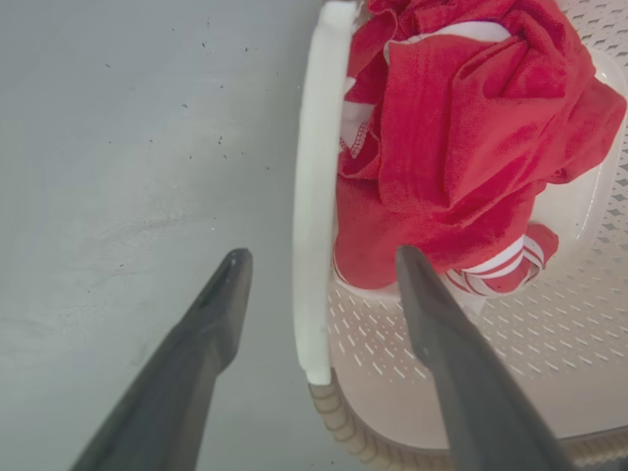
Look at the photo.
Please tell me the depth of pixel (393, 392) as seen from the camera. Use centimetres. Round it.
about 19 cm
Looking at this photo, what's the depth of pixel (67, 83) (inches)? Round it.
about 8 in
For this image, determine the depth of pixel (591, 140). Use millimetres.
about 207 mm
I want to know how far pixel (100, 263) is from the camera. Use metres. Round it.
about 0.24 m
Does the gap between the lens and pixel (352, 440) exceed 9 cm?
yes
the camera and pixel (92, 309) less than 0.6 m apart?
yes
